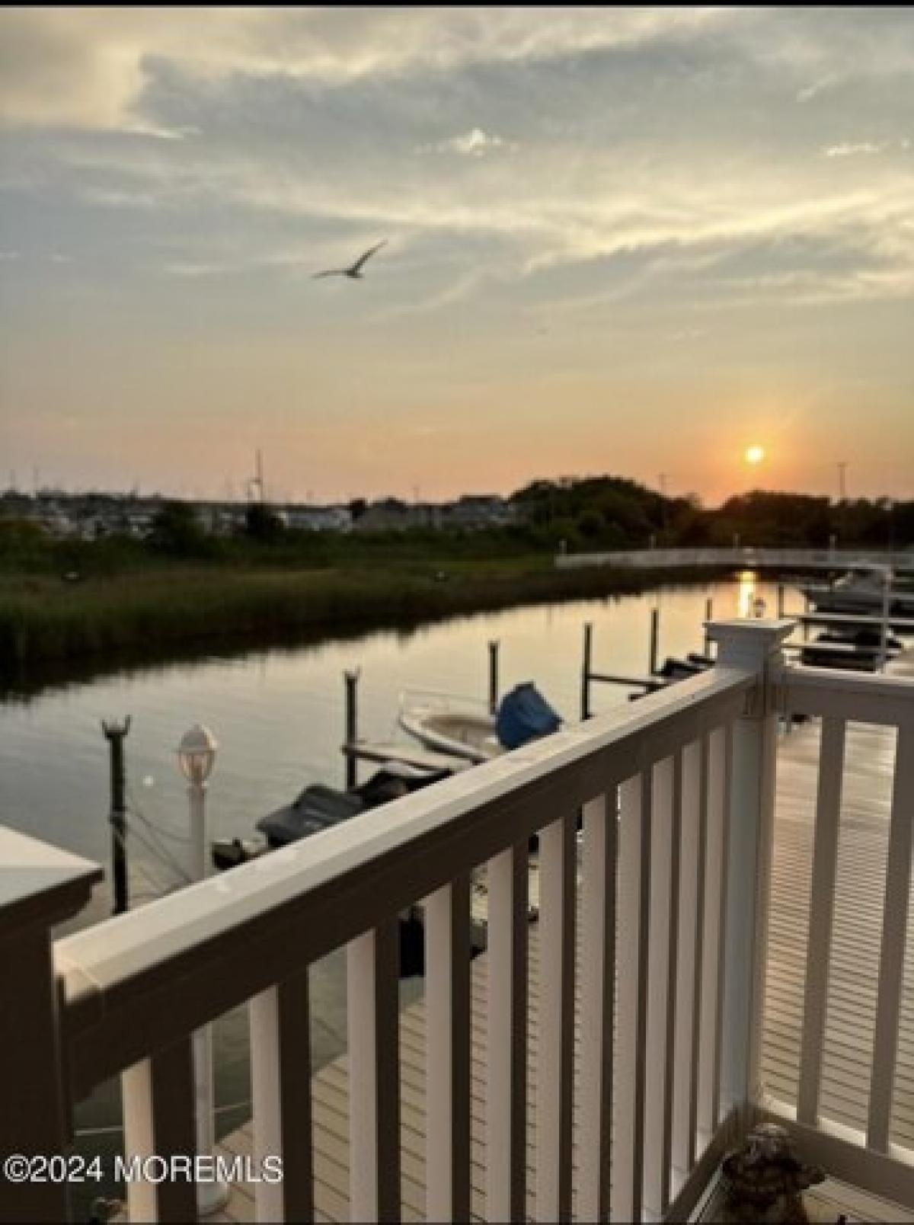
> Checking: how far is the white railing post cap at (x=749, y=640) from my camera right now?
2.76 metres
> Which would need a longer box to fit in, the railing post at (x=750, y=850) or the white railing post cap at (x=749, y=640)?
the railing post
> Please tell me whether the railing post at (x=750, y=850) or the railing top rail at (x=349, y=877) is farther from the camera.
the railing post
